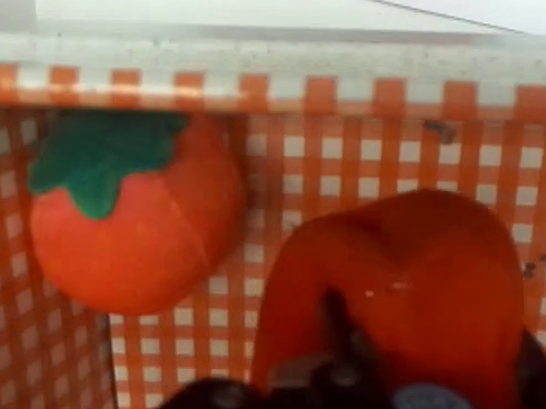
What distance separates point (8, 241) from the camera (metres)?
The camera is 0.20 m from point (8, 241).
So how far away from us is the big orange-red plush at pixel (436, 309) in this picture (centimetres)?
It's 16 cm away.
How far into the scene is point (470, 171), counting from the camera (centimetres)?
Maybe 23 cm.
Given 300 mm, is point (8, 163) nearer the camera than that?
Yes.
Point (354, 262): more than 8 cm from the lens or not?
Yes.
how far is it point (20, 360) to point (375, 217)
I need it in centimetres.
About 10 cm apart.
